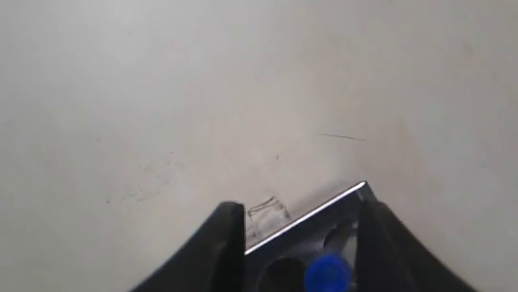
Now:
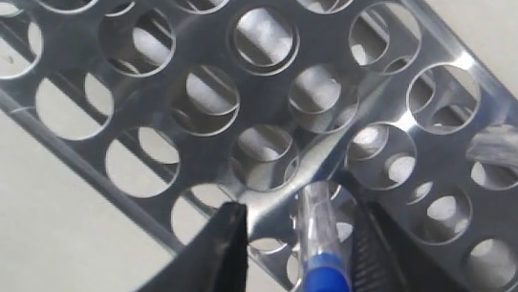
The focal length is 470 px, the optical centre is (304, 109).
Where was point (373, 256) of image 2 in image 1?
on the gripper
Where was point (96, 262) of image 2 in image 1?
out of view
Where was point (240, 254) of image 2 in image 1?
on the gripper
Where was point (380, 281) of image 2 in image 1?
on the gripper
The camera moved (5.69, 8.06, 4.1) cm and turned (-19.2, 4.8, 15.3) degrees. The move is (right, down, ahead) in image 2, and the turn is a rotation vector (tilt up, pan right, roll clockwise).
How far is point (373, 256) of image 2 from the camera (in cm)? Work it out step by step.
Same point in image 1: it moves with the camera, so can't triangulate
Depth ≈ 9.6 cm
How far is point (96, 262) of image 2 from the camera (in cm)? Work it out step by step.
Same point in image 1: out of view, so can't triangulate
Depth ≈ 23.6 cm
